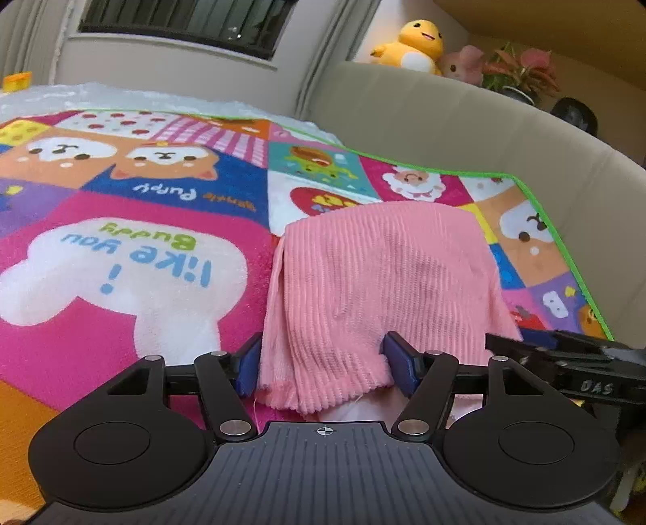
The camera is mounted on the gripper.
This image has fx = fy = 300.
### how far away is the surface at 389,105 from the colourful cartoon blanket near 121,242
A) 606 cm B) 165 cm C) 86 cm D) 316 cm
C

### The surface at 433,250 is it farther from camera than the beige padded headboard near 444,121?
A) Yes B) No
B

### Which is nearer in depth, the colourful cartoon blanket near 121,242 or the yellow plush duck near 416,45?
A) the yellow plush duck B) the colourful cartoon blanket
B

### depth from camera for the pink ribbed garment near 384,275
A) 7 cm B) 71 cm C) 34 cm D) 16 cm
D

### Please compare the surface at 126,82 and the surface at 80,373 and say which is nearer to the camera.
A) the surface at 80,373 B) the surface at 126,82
A

